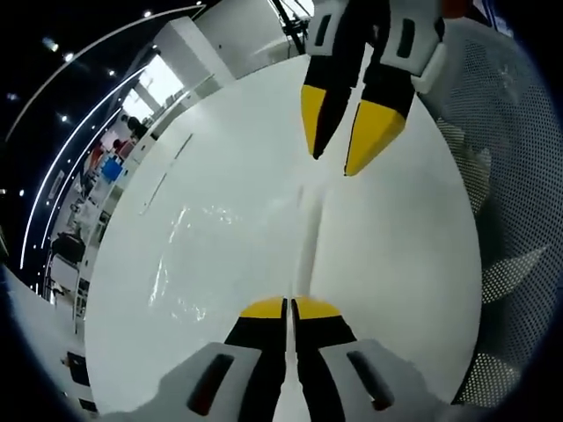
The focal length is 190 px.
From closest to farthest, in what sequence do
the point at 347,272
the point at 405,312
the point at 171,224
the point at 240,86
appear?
1. the point at 405,312
2. the point at 347,272
3. the point at 171,224
4. the point at 240,86

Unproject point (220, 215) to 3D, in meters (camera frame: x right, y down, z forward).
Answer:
(-0.085, 0.006, 0.229)

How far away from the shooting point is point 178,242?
243 mm

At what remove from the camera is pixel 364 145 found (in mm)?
91

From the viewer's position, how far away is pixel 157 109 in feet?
12.416

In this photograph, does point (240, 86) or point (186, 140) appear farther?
point (240, 86)

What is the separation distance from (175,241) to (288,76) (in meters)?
0.509

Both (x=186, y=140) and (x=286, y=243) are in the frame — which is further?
(x=186, y=140)

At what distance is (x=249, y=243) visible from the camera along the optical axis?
0.616 feet

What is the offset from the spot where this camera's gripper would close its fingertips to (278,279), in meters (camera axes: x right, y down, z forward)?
(-0.004, 0.008, 0.030)

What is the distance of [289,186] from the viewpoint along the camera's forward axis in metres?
0.205

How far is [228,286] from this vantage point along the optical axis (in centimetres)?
17.0

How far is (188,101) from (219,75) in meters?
1.394

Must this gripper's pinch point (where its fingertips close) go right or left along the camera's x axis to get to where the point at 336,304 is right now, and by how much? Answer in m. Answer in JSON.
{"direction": "right", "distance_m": 0.040}

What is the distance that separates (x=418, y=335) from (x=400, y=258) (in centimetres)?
6.3

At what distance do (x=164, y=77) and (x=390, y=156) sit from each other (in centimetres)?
574.3

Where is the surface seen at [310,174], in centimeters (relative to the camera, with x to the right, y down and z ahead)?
(2.6, -4.1, 20.2)

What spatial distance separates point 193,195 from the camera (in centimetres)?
28.7

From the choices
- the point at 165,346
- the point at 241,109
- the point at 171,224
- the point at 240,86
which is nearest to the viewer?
the point at 165,346

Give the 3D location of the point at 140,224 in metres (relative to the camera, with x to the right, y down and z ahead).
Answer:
(-0.359, 0.032, 0.354)

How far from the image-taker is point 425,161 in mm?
148

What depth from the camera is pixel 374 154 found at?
92mm

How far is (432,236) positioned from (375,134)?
99mm

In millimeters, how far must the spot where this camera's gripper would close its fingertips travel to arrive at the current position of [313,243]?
49

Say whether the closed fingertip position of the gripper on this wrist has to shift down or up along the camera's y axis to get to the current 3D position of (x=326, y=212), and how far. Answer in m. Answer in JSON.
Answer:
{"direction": "up", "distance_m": 0.050}

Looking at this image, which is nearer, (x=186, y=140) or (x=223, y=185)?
(x=223, y=185)

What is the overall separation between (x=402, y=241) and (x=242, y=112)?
430 mm
